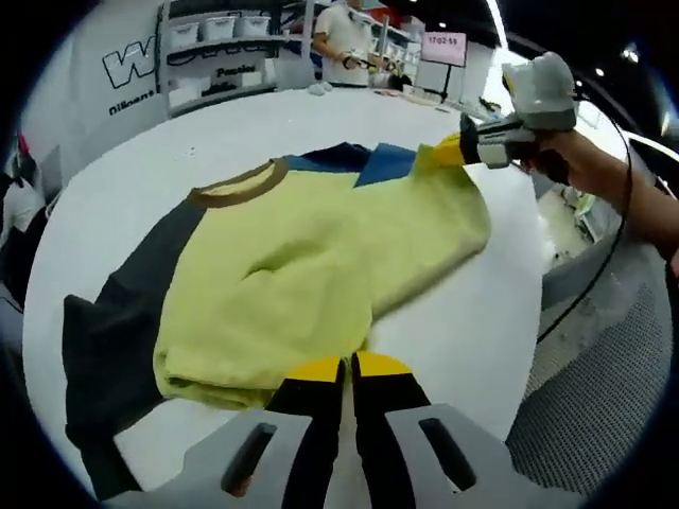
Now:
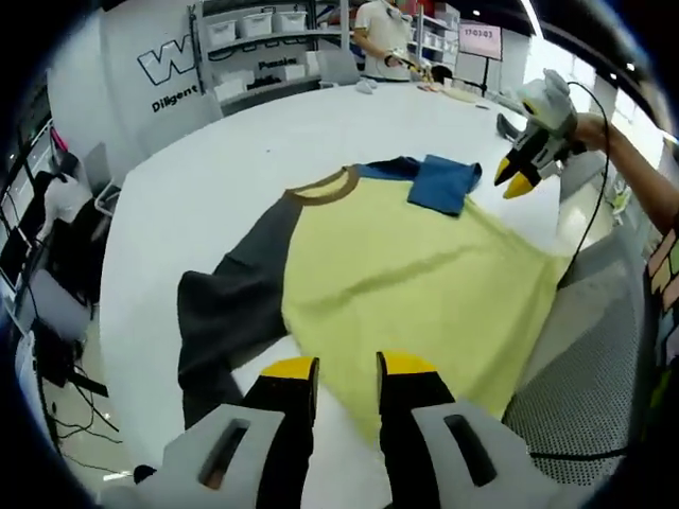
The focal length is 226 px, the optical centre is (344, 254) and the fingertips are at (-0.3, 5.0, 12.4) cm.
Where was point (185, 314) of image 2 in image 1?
[68, 351]
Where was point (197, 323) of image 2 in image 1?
[79, 365]
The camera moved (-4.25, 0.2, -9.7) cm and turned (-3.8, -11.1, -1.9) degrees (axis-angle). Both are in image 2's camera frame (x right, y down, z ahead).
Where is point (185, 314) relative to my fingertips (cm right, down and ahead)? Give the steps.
Match in image 1: (68, 351)
Lens distortion: too large to triangulate
Estimated depth ≈ 20.8 cm
Right of the camera ≈ -18.6 cm
Down from the camera ≈ 7.0 cm
Offset = (right, down, depth) − fingertips = (-18.6, 7.0, 20.8) − (-0.3, 5.0, 12.4) = (-18.3, 2.0, 8.4) cm
Between the fingers? no
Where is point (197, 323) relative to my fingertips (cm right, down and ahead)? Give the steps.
Match in image 1: (79, 365)
Lens distortion: too large to triangulate
Estimated depth ≈ 20.2 cm
Right of the camera ≈ -16.2 cm
Down from the camera ≈ 7.7 cm
Offset = (right, down, depth) − fingertips = (-16.2, 7.7, 20.2) − (-0.3, 5.0, 12.4) = (-15.9, 2.7, 7.8) cm
Between the fingers? no
